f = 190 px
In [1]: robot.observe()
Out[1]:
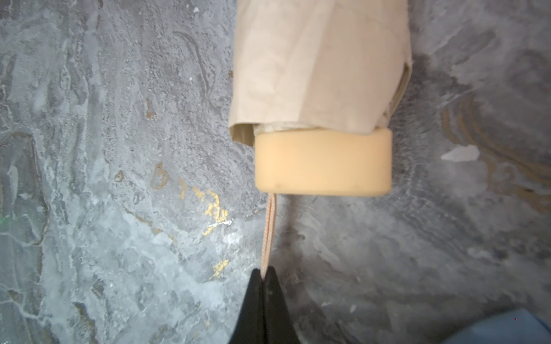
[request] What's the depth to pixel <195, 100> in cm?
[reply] 11.9 centimeters
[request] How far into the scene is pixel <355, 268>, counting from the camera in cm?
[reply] 9.0 centimeters
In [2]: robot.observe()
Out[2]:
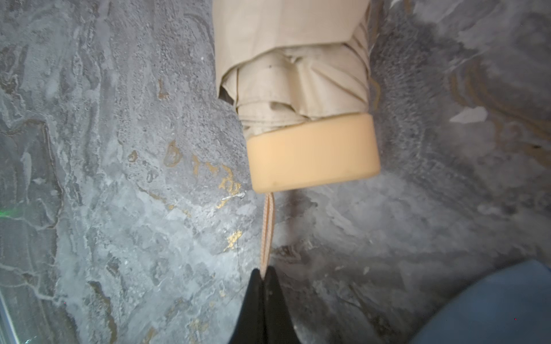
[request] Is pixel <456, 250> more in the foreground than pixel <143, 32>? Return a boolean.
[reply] true
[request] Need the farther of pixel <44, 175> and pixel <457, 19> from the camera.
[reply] pixel <44, 175>
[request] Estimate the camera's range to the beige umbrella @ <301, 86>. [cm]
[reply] 6.8 centimeters
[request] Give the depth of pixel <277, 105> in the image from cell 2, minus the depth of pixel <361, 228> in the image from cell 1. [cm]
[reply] -2.2 centimeters
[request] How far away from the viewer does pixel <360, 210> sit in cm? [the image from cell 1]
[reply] 9.1 centimeters
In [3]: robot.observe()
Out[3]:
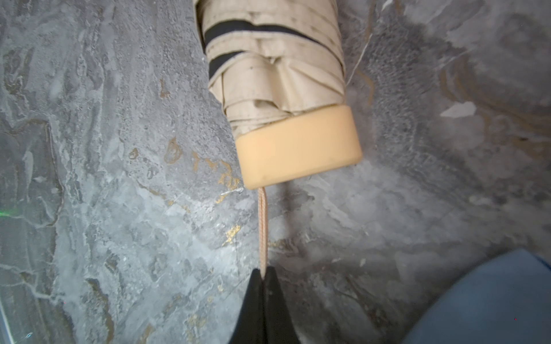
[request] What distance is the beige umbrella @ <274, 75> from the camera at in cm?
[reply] 7.4 centimeters
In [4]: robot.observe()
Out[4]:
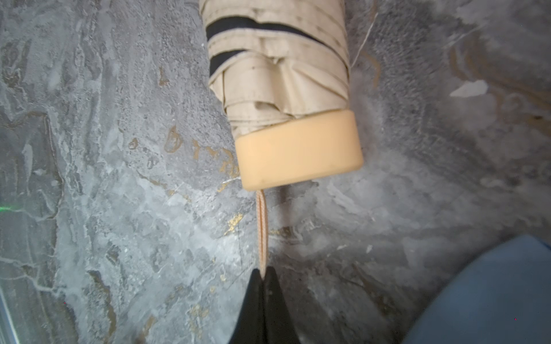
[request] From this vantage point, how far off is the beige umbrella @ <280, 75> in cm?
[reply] 7.1 centimeters
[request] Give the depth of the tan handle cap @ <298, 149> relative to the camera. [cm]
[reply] 7.0 centimeters
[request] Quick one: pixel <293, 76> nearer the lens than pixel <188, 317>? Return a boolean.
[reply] true
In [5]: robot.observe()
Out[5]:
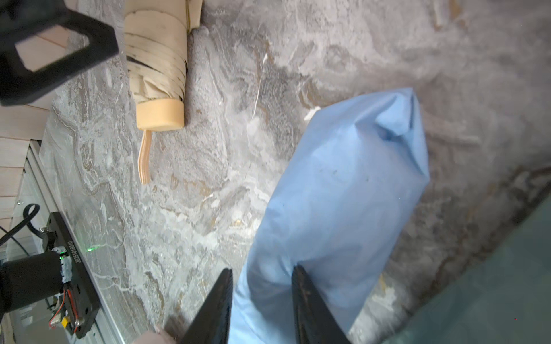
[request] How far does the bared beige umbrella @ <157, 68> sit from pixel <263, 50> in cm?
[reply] 9.7 centimeters
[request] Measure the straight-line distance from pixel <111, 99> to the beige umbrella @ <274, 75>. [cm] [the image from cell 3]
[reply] 14.4 centimeters
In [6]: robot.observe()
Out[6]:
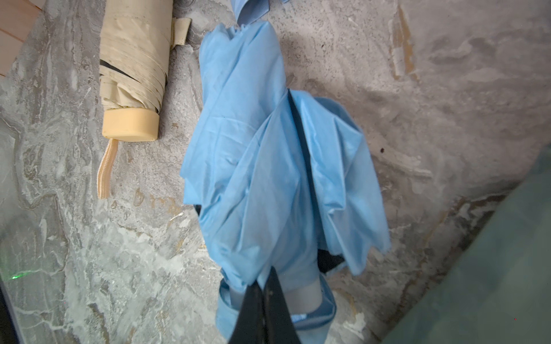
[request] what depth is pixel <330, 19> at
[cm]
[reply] 15.1 centimeters
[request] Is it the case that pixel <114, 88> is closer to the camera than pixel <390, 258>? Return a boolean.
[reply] false
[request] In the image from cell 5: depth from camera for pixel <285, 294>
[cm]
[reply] 9.6 centimeters
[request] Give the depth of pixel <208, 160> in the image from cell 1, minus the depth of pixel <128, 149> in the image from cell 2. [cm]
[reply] -2.3 centimeters
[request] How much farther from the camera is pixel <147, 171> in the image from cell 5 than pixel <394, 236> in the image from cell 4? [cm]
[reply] 12.7 centimeters
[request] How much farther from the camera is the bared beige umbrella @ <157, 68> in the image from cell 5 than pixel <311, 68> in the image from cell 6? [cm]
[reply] 2.3 centimeters
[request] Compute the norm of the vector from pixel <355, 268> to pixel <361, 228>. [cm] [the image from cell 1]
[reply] 1.8 centimeters
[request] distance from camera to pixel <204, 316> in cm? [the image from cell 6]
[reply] 14.9 centimeters
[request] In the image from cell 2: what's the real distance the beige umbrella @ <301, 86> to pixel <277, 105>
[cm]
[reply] 1.1 centimeters
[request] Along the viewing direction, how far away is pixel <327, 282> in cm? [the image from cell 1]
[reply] 9.3 centimeters
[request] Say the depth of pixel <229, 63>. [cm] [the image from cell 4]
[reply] 7.2 centimeters
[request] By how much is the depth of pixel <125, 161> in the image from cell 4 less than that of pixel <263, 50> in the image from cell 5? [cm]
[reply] 2.3 centimeters
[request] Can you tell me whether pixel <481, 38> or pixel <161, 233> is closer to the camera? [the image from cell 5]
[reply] pixel <481, 38>
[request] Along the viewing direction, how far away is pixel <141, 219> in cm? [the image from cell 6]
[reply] 18.4 centimeters
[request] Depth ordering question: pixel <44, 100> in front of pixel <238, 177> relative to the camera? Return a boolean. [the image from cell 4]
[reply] false
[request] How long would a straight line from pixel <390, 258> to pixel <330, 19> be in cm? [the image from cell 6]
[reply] 16.5 centimeters
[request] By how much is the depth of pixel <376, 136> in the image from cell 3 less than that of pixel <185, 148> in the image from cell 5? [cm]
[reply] 10.4 centimeters
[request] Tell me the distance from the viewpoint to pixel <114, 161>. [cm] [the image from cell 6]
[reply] 20.8 centimeters
